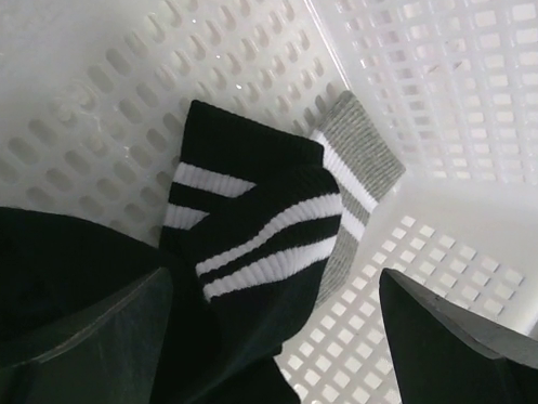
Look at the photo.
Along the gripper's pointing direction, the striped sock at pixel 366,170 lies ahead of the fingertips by 3.9 inches.
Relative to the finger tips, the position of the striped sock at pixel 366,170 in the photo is higher.
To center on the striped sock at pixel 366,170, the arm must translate right.
